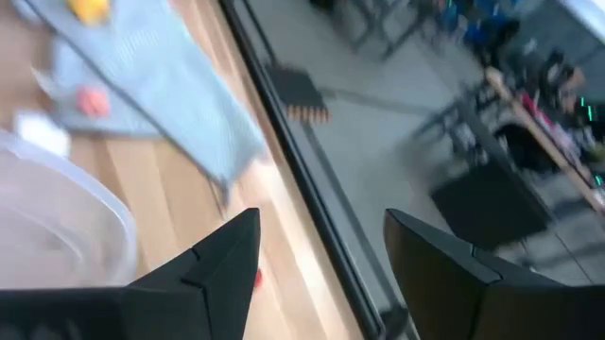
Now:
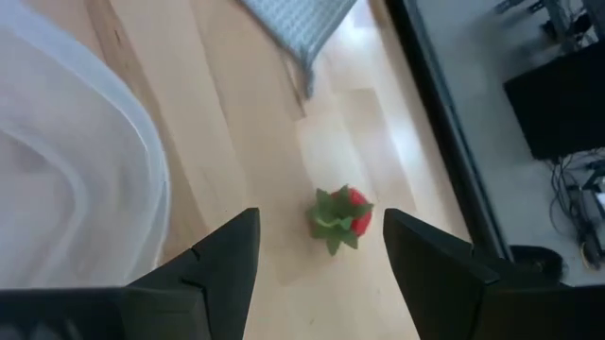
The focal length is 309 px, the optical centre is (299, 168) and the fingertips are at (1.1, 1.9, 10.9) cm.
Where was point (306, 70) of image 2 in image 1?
[225, 191]
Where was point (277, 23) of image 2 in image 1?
[206, 162]
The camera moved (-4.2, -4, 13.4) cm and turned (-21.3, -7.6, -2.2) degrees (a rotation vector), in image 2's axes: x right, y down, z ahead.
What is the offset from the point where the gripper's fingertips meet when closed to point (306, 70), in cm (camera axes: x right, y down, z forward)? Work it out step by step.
In image 1: (225, 191)
Lens distortion: small
Corrected for the turn = (225, 191) rotated by (21.3, 7.6, 2.2) degrees = (267, 72)
Parallax in x = 267 - 306 = -39 px
Pixels from centre = 267 - 299 = -32 px
Depth = (focal length * move right - pixels from centre * move ahead) / parallax = (309 * (-4.2) - (-32) * 13.4) / (-39) = (-1297.8 - (-428.8)) / (-39) = -869 / (-39) = 22.3 cm
Right of the camera = (x - centre x) * depth / focal length = (306 - 299) * 22.3 / 309 = 0.5 cm
Down from the camera = (y - centre y) * depth / focal length = (70 - 168) * 22.3 / 309 = -7.1 cm
From the fingertips = (right, down, depth) - fingertips = (0.5, -7.1, 22.3) - (1.1, 1.9, 10.9) = (-0.6, -9.0, 11.4) cm
Is that point where the fingertips would close? no
